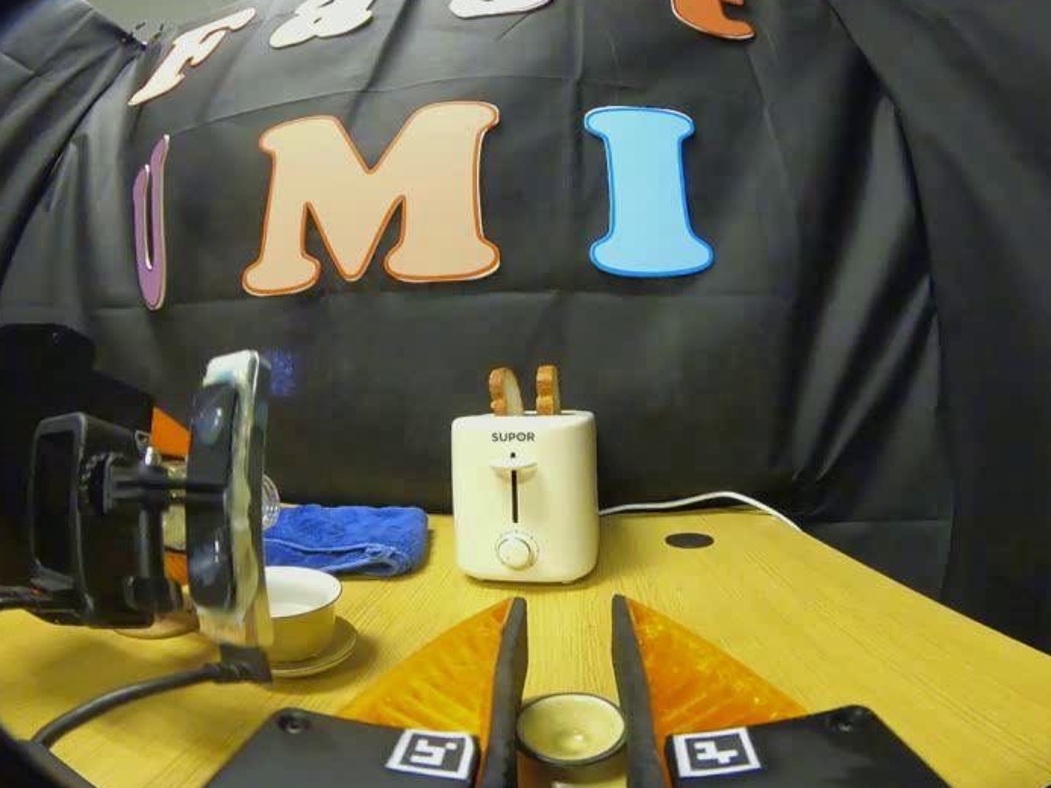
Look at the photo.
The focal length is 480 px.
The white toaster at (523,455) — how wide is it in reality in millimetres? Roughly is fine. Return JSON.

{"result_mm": 125}

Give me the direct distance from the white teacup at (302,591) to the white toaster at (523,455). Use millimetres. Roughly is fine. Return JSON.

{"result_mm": 210}

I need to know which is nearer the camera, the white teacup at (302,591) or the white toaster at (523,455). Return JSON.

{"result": "white teacup"}

